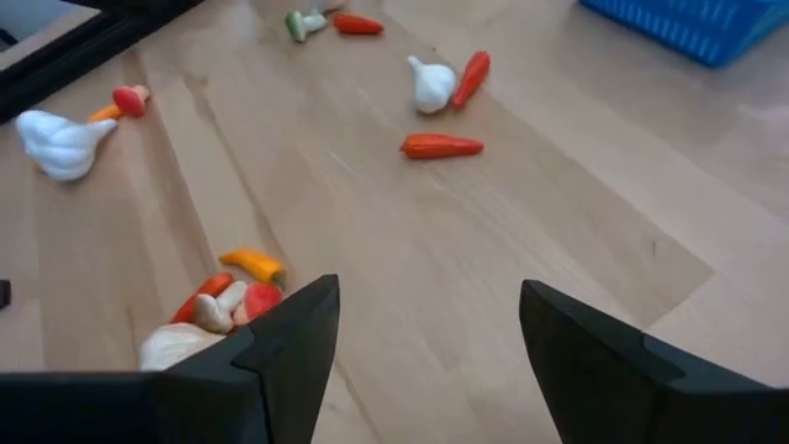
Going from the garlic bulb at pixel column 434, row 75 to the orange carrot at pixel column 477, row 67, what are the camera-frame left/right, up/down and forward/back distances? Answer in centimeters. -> Right: 3.4 centimetres, up: 1.2 centimetres, forward: 1.5 centimetres.
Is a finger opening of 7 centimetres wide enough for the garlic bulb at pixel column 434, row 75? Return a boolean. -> True
